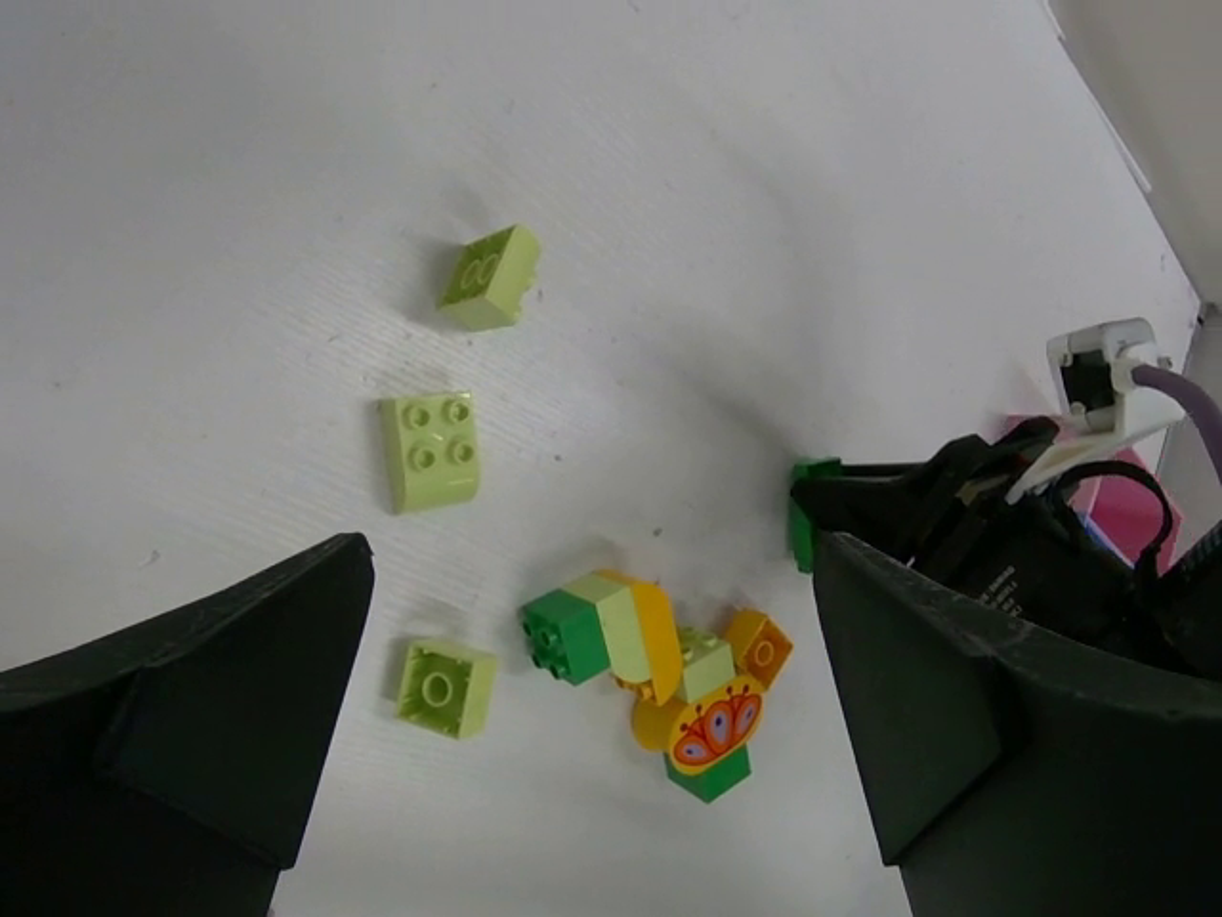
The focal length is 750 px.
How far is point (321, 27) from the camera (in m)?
0.271
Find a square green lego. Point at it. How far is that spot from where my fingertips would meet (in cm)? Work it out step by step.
Where the fingertips would meet: at (587, 550), depth ≈ 14.9 cm
Square green lego: at (426, 430), depth ≈ 28.7 cm
Forward = object depth - fingertip depth = 28.7 - 14.9 = 13.8 cm
Right of the fingertips ≈ -6.7 cm
Down from the fingertips ≈ -3.1 cm
Straight-line distance = √(forward² + right² + down²) = √(13.8² + (-6.7)² + (-3.1)²) = 15.7 cm
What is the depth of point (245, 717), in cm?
10.2
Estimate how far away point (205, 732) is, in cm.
9.2
